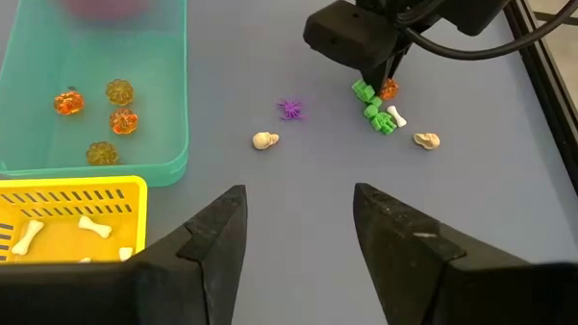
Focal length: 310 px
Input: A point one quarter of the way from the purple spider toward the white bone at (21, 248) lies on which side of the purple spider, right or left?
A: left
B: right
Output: A
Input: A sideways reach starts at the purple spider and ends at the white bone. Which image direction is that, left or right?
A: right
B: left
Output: B
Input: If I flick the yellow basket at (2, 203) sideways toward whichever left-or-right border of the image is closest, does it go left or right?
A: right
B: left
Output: B
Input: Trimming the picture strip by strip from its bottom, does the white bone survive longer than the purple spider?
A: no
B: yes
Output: A
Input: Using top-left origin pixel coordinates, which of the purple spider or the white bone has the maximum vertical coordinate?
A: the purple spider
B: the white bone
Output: B
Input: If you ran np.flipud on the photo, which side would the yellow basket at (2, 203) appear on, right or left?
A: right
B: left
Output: B
